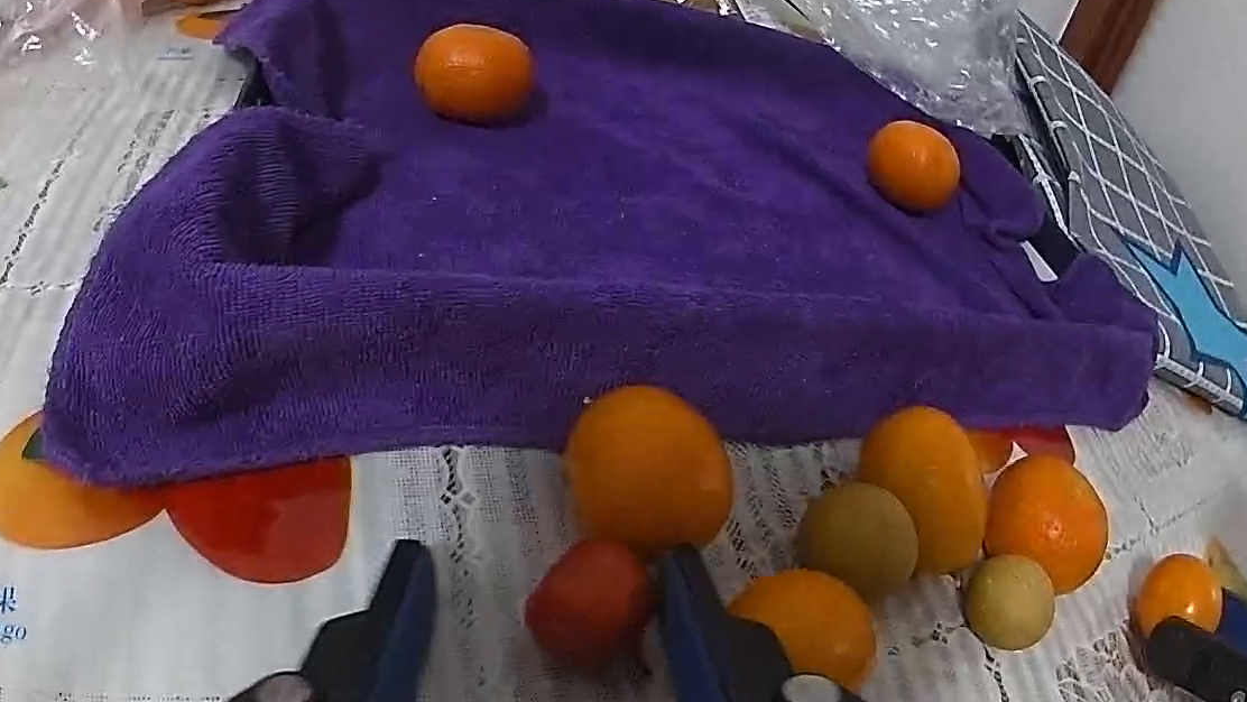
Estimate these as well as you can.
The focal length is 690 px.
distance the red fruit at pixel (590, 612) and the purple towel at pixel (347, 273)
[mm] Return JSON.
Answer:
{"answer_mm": 74}
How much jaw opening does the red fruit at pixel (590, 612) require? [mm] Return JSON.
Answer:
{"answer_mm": 23}
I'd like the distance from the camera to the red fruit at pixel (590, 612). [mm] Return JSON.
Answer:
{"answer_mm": 111}
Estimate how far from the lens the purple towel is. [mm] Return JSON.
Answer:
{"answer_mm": 123}
